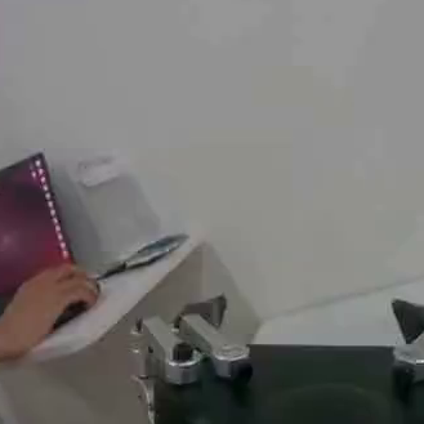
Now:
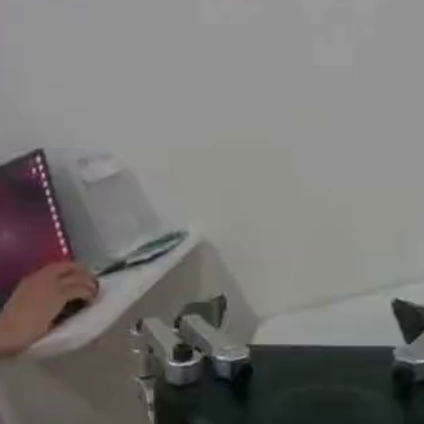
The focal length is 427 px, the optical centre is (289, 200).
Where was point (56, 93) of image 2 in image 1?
[55, 97]
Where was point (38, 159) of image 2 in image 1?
[37, 163]
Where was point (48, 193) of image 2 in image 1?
[48, 197]
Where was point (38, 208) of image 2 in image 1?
[38, 211]
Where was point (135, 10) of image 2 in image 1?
[133, 15]
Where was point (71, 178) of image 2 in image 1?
[72, 181]
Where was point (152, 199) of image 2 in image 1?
[152, 201]
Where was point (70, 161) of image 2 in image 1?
[70, 165]
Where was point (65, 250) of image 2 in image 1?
[65, 253]
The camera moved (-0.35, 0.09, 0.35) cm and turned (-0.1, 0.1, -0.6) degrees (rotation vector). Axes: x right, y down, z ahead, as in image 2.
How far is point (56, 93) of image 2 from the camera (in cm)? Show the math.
In image 1: (55, 97)
Lens distortion: small
Corrected for the turn = (55, 97) rotated by (0.1, -0.1, 0.6) degrees = (55, 94)
Parallax in x = 55 - 56 = -1 px, too small to triangulate
Estimated depth ≈ 79.8 cm
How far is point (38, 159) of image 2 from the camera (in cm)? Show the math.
In image 1: (37, 163)
Lens distortion: small
Corrected for the turn = (37, 163) rotated by (0.1, -0.1, 0.6) degrees = (36, 160)
Parallax in x = 36 - 38 = -2 px, too small to triangulate
Estimated depth ≈ 80.5 cm
